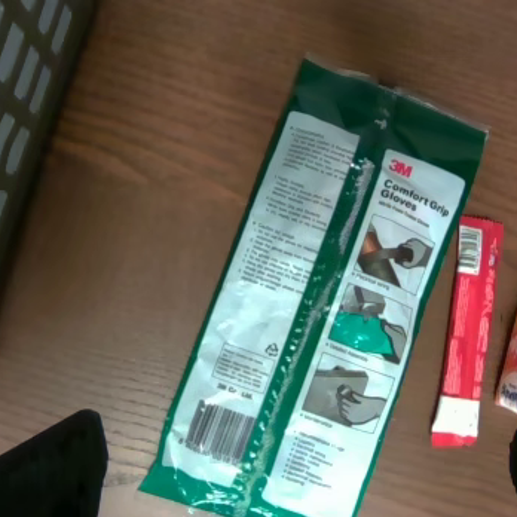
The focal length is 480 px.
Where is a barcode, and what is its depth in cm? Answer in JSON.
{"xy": [220, 428], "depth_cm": 30.0}
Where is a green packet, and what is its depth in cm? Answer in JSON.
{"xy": [287, 395], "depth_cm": 30.5}
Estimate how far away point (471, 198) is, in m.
0.338
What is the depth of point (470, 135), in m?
0.339
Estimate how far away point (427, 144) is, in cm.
33.0
